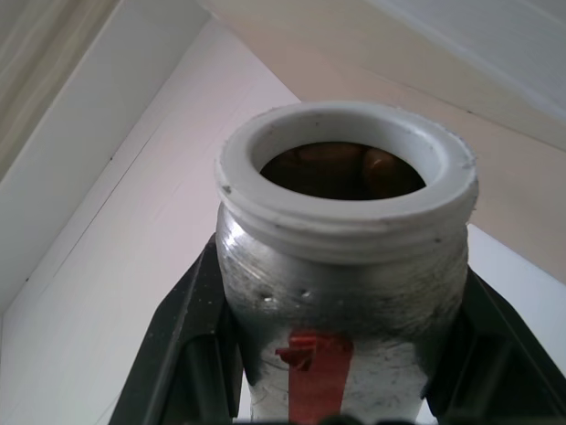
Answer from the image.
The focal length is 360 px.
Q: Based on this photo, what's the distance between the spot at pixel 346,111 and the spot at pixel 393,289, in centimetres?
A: 3.1 centimetres
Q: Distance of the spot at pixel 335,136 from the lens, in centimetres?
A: 6.6 centimetres
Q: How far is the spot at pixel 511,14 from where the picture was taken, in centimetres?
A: 12.3 centimetres
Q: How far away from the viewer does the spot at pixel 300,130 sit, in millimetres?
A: 64 millimetres
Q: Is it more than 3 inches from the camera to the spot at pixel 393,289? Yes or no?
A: No
